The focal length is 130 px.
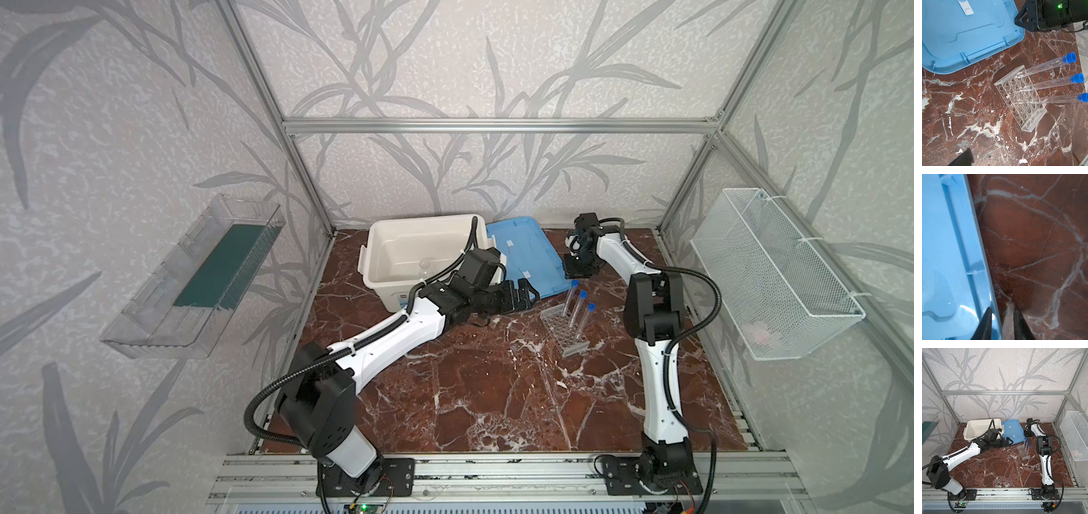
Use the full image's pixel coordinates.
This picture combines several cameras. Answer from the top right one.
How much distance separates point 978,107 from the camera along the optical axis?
0.903ft

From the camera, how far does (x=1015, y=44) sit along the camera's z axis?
321mm

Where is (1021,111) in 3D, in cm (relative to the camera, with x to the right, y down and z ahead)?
(4.3, 6.7, 31.3)

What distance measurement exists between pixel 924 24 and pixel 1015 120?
24.7 cm

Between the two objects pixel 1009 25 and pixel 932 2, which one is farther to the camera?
pixel 1009 25

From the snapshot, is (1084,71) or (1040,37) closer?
(1040,37)

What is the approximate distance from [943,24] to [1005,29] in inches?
5.12

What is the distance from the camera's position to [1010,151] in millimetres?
296

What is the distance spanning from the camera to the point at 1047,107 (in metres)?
0.38

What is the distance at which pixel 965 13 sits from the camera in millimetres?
281

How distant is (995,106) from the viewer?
0.963 ft

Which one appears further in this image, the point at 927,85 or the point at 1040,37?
the point at 1040,37

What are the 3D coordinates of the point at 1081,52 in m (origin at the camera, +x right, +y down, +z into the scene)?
(0.383, -0.147, 0.573)

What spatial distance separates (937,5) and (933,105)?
0.537 ft

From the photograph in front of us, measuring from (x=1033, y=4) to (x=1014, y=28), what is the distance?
0.09 metres

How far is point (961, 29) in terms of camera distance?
0.899 ft

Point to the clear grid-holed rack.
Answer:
(1024, 118)

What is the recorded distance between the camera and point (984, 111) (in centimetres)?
28.0
